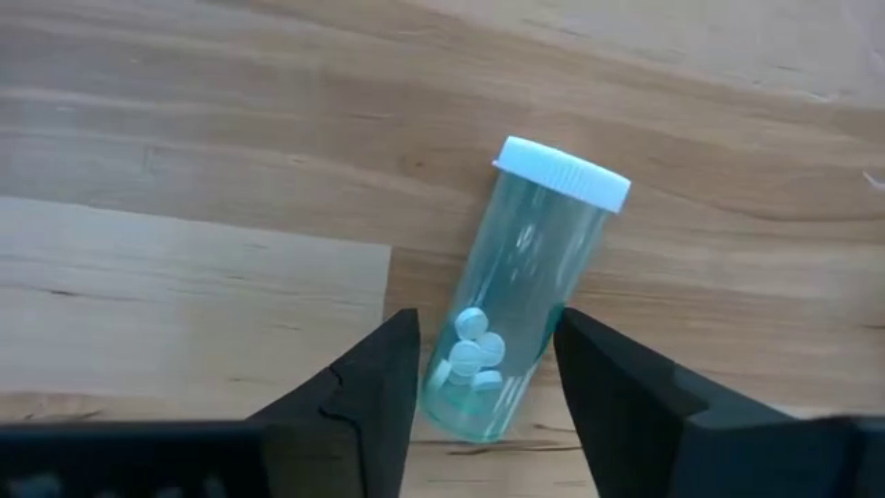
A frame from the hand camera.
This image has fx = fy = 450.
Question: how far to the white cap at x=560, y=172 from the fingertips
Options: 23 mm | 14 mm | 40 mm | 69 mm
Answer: 40 mm

